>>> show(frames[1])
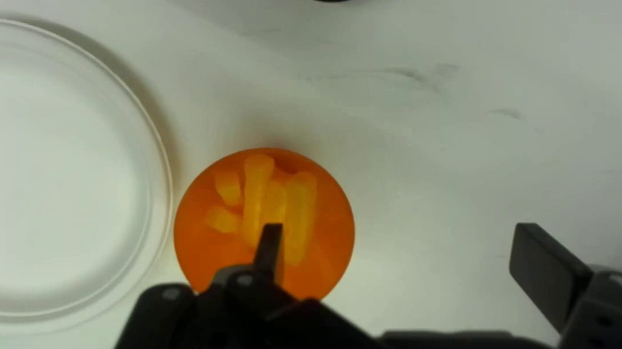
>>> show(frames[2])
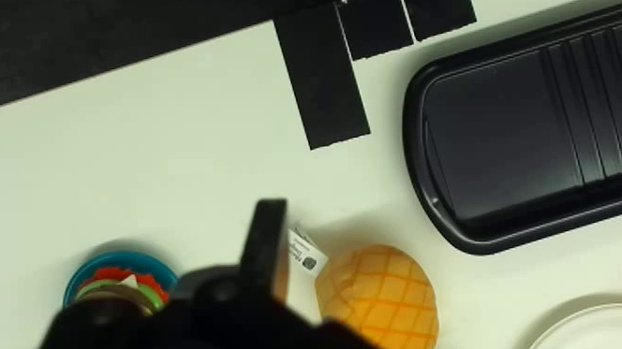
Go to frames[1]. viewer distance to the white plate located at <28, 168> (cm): 24
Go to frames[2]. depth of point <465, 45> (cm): 53
